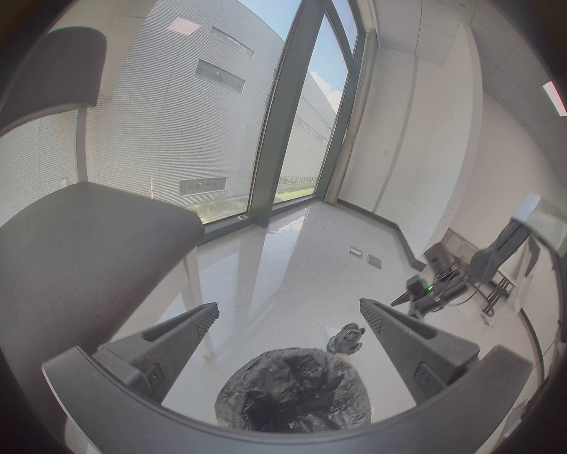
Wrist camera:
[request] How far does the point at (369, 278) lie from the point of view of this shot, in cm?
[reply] 86.7 cm.
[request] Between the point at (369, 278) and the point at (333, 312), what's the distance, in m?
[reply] 0.426 m.
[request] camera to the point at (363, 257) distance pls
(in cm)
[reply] 109.6 cm.
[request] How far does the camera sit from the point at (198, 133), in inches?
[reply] 21.9 in.
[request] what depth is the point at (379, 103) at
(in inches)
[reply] 64.1 in.
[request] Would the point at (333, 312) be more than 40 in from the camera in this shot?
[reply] No.
